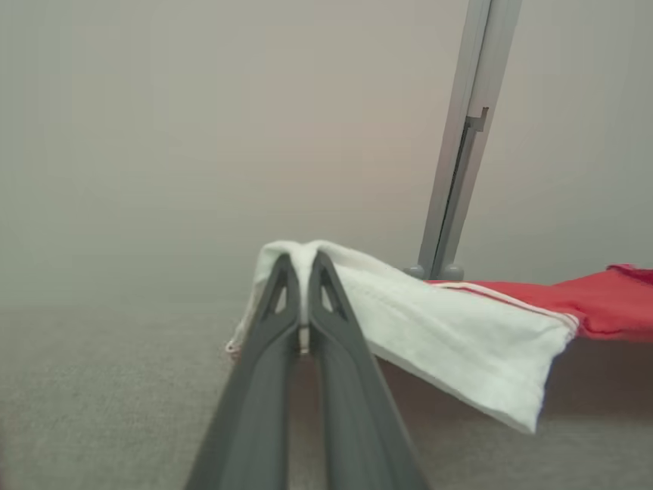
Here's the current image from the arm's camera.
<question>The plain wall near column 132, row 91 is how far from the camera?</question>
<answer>47.0 cm from the camera.</answer>
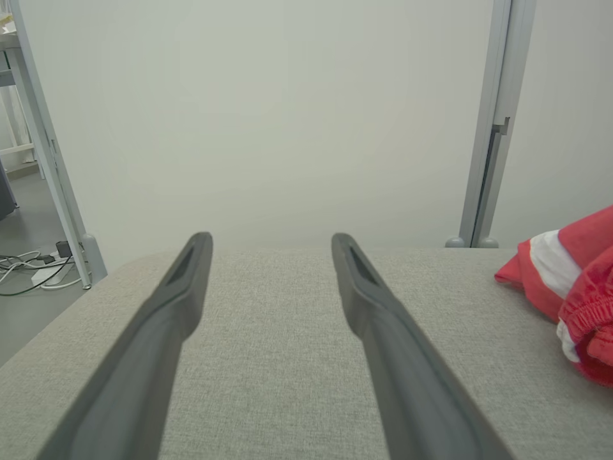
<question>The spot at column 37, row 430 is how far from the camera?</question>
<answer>21.6 cm from the camera.</answer>
